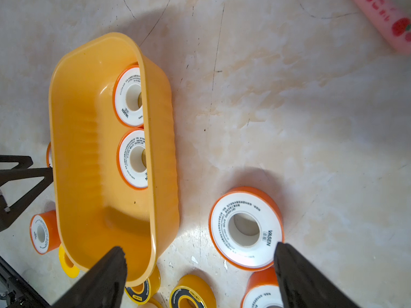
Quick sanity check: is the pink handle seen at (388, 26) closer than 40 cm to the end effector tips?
yes

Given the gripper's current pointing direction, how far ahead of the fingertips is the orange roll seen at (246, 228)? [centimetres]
8.0 cm from the fingertips.

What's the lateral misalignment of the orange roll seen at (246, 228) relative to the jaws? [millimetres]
That's 48 mm to the right.

